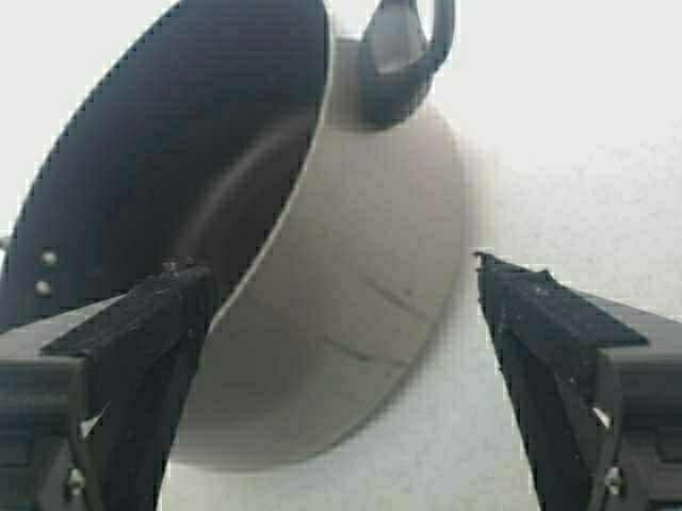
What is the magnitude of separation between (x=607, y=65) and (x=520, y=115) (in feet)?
0.156

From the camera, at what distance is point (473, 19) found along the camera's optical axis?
16.09 inches

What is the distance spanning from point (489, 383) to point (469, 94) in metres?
0.169

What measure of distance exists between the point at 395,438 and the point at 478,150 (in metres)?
0.151

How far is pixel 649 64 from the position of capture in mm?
318

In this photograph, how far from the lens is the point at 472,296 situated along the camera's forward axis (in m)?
0.318

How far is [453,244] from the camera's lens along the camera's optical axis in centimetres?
32.9

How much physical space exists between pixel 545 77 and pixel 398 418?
0.187 metres

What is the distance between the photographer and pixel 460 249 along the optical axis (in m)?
0.333

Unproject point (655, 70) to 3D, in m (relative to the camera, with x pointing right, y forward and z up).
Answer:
(0.130, 0.314, 0.077)

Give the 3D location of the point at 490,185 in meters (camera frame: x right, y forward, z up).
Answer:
(0.059, 0.340, 0.026)

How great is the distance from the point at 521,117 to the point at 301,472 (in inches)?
8.14

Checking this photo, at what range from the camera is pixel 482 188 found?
0.343 metres

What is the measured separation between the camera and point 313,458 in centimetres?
32.6

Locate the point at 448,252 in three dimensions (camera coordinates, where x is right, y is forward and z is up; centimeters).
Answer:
(3.6, 32.5, -0.7)

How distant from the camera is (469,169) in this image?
354 millimetres

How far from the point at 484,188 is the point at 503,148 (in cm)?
2.4

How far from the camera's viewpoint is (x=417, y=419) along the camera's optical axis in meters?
0.303
